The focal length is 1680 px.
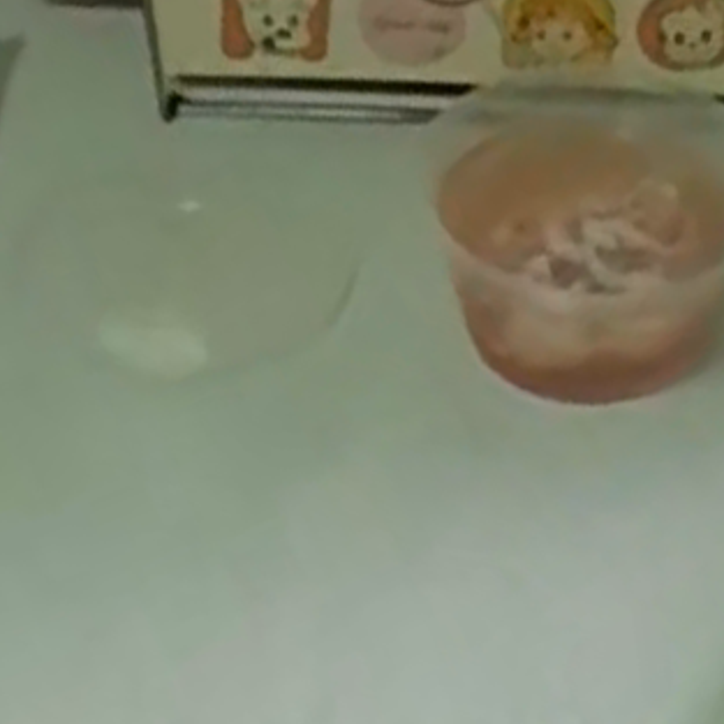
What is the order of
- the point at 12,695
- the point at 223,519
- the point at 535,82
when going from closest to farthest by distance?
the point at 12,695 < the point at 223,519 < the point at 535,82

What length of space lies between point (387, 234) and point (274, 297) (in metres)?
0.07

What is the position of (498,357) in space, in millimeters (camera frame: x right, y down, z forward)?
(64, -2, 795)

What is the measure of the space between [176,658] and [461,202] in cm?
25.7

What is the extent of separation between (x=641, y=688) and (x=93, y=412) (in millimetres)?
295

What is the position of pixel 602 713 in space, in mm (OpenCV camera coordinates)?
(99, 145, 684)

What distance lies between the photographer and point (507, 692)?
697mm

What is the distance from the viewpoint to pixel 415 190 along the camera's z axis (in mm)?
867

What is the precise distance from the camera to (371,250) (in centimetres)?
85.1

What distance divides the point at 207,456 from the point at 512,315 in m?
0.16

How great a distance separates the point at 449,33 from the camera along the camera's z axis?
899 millimetres

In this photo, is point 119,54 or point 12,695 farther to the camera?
point 119,54

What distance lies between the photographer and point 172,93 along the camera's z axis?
0.96 meters

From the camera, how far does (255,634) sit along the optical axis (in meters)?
0.74

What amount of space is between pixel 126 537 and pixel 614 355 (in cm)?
24.0

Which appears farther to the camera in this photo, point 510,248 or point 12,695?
point 510,248

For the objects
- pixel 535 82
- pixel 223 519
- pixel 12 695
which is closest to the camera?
pixel 12 695

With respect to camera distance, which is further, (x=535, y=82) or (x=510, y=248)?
(x=535, y=82)

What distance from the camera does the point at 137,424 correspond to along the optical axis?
0.81 metres

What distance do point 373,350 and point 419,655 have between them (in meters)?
0.17

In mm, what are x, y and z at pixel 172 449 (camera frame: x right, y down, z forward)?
(-88, 42, 807)

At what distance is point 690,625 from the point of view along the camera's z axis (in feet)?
2.32

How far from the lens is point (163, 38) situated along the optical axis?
970 mm
